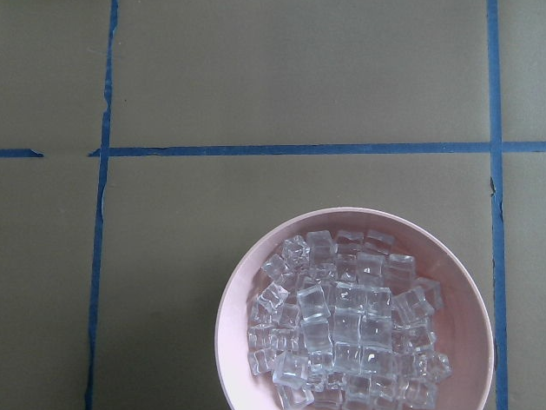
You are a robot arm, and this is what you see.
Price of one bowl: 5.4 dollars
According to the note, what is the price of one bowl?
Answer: 5.4 dollars
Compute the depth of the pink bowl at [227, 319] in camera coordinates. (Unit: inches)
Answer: Approximately 13 inches.
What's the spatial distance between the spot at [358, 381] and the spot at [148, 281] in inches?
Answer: Just about 9 inches.
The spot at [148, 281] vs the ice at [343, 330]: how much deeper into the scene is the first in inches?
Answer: Estimated 3 inches.
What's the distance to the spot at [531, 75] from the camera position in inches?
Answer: I'd estimate 15 inches.
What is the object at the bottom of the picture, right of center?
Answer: It is a round pink bowl filled with clear cubes.
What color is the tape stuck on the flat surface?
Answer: Blue
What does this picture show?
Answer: A pink bowl of clear, ice-like cubes sits on a grayish-brown surface marked with lines of blue tape.
